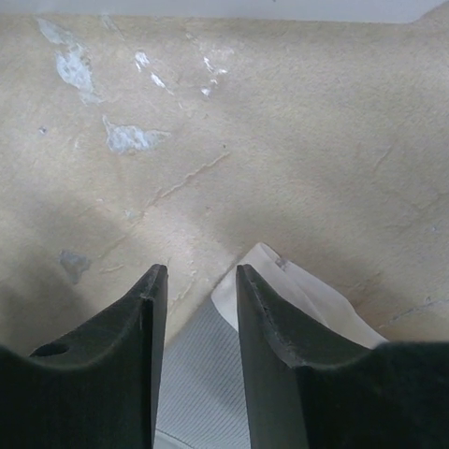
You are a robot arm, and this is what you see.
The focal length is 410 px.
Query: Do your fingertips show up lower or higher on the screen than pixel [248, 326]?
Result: higher
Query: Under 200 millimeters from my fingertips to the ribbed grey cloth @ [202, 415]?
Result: yes
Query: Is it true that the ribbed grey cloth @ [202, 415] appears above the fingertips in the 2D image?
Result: no
